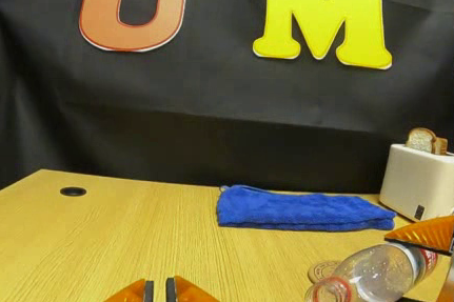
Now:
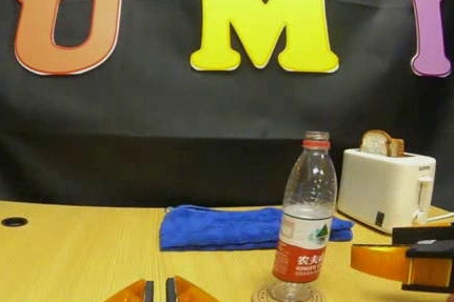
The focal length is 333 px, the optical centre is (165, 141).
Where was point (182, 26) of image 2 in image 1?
[246, 14]
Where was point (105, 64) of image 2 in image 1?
[170, 44]
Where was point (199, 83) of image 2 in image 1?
[260, 69]
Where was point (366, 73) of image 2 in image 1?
[416, 72]
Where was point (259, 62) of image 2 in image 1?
[318, 54]
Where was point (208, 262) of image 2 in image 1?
[264, 239]
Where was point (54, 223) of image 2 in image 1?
[113, 195]
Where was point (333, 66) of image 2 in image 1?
[386, 64]
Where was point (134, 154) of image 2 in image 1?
[193, 133]
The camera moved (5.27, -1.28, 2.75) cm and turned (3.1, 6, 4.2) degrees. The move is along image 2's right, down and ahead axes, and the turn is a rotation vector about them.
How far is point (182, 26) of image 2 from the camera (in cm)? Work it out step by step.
In image 1: (246, 14)
Lens distortion: too large to triangulate
Estimated depth ≈ 71.8 cm
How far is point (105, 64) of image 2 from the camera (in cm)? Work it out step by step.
In image 1: (170, 44)
Lens distortion: too large to triangulate
Estimated depth ≈ 73.5 cm
